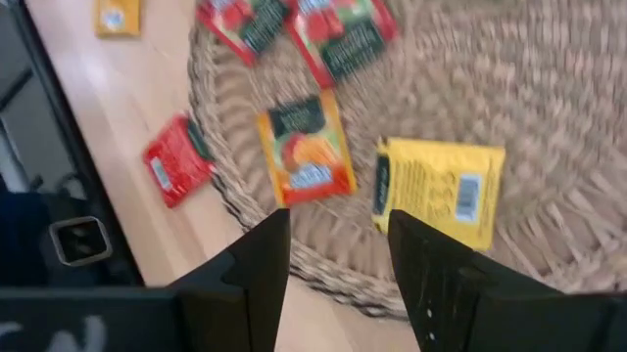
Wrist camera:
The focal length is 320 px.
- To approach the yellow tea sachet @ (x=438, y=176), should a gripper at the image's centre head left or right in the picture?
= right
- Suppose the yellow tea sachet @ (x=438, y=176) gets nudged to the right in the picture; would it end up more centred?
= no
